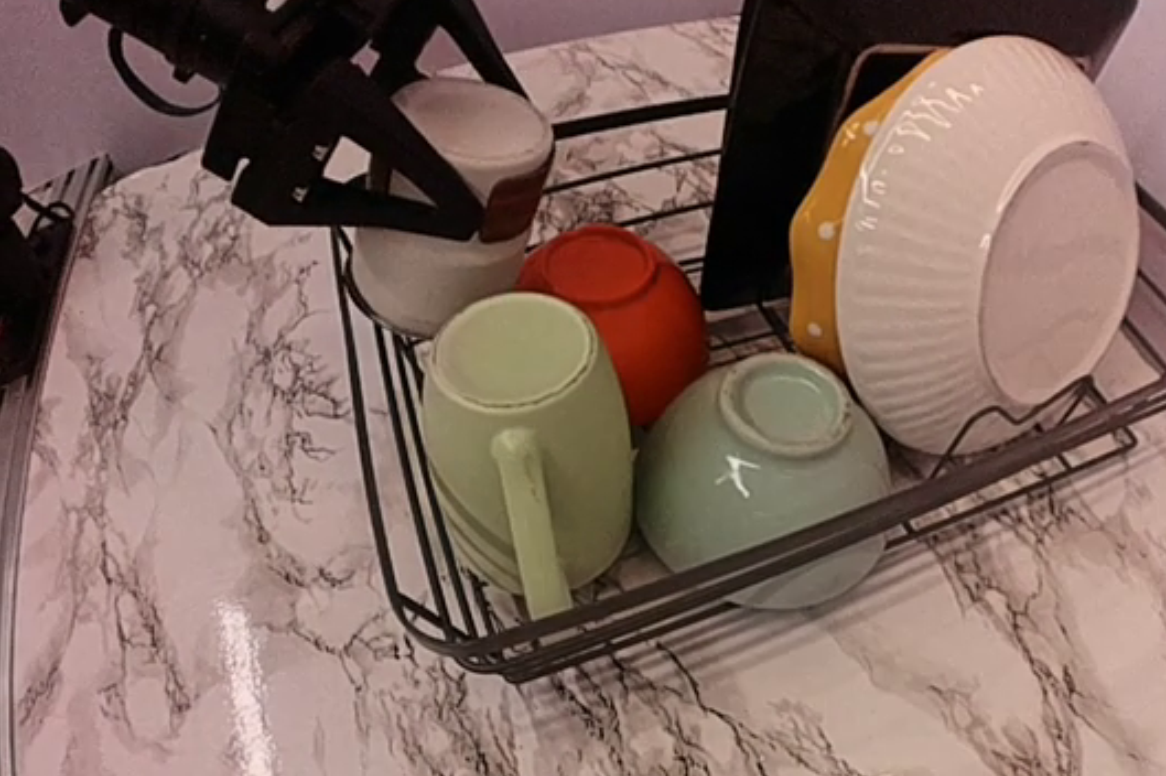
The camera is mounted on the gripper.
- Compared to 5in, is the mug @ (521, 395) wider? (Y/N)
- N
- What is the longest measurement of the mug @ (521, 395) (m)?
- 0.111m
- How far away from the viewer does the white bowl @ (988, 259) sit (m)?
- 0.263m
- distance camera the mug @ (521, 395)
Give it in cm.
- 23.4cm
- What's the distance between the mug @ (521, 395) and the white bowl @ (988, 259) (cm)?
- 17.8cm
